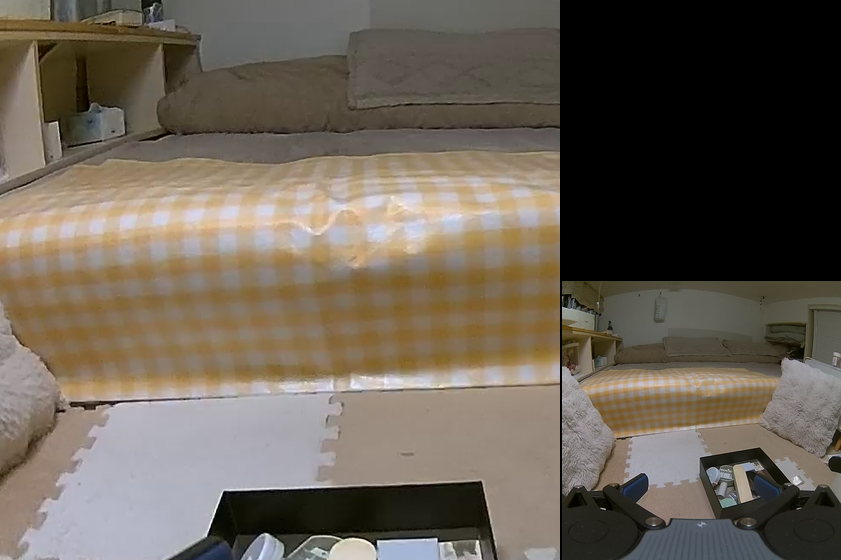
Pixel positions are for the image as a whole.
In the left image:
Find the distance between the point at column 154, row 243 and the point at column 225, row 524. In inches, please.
Roughly 13.0 in.
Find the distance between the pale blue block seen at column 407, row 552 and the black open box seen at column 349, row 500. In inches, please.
Roughly 2.2 in.
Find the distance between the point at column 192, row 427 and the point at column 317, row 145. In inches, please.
Roughly 39.4 in.
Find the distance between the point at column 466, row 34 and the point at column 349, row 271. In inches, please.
Roughly 58.4 in.
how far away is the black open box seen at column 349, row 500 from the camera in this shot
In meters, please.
Roughly 0.446 m.
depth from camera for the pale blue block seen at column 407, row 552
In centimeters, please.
Roughly 42.3 cm.
